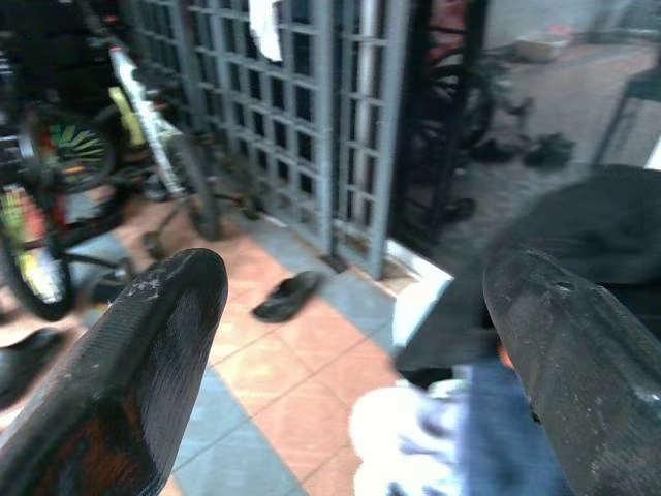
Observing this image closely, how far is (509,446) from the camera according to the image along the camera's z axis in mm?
183

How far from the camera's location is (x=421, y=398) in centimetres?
23.8

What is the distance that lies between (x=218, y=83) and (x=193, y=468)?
4.055 ft

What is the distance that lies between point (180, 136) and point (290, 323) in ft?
2.301

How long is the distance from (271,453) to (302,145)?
86.1cm

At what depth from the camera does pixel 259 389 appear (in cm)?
105.3

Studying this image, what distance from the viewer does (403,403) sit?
243mm

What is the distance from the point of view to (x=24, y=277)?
103.3cm

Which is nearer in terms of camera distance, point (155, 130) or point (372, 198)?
point (372, 198)

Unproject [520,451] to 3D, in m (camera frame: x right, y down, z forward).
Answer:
(0.079, 0.087, 0.180)

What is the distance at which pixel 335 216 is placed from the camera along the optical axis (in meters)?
1.333

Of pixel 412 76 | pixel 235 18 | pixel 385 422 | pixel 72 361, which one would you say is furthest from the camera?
pixel 235 18

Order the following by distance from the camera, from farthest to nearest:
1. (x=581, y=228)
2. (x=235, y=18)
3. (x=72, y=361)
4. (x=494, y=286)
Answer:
(x=235, y=18) → (x=581, y=228) → (x=494, y=286) → (x=72, y=361)

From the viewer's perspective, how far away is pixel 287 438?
0.952 m

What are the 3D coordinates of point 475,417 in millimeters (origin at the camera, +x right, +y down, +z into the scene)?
(65, 79, 196)

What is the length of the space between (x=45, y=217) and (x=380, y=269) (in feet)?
3.255

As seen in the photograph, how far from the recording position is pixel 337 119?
3.774ft

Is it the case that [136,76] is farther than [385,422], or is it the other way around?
[136,76]

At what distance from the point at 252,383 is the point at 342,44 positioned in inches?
34.33

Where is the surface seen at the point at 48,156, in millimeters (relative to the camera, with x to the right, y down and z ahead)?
(-994, -312, 1474)

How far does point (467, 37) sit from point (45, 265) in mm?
1240

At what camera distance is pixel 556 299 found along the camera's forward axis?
7.6cm

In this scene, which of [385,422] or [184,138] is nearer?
[385,422]
